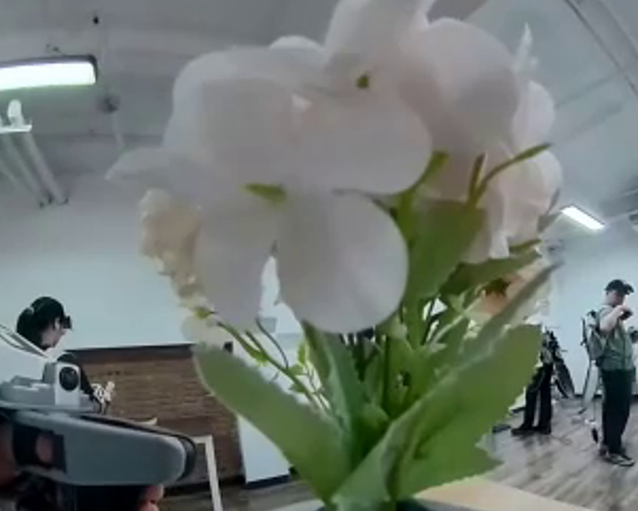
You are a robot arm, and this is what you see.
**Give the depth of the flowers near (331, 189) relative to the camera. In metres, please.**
0.073 metres

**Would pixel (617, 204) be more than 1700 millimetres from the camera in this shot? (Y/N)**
Y

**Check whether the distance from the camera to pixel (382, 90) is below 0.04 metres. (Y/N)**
N

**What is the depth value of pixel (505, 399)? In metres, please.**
0.060 metres

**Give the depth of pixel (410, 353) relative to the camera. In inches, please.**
2.7 inches

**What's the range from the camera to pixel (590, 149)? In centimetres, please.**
299.6 centimetres

